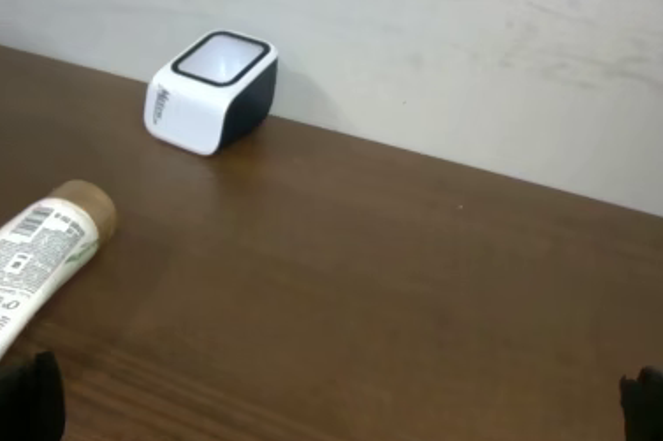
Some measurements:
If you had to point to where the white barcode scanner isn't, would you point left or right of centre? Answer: Right.
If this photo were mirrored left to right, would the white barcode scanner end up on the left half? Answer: No.
